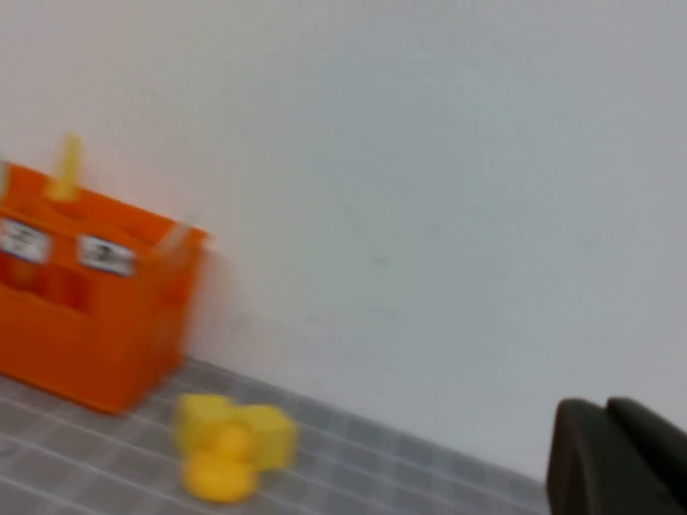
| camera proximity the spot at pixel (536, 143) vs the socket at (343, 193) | can't see any socket |
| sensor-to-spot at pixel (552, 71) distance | 557 mm |
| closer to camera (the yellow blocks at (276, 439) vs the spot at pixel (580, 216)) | the yellow blocks at (276, 439) |
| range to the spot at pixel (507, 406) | 623 mm |
